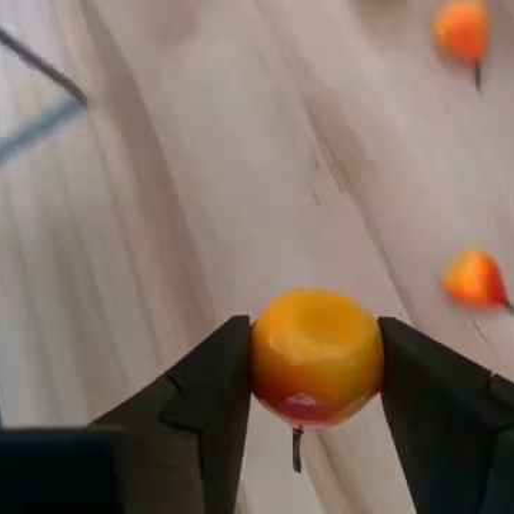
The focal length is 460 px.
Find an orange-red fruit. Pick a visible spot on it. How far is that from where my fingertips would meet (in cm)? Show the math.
Where the fingertips would meet: pixel (316, 342), depth ≈ 11.0 cm
Orange-red fruit: pixel (316, 333), depth ≈ 9.1 cm
Forward = object depth - fingertip depth = 9.1 - 11.0 = -1.9 cm
Right of the fingertips ≈ -0.2 cm
Down from the fingertips ≈ -0.5 cm
Straight-line distance = √(forward² + right² + down²) = √((-1.9)² + (-0.2)² + (-0.5)²) = 2.0 cm
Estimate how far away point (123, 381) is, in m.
0.319
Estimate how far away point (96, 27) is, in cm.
39.8
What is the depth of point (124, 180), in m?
0.354
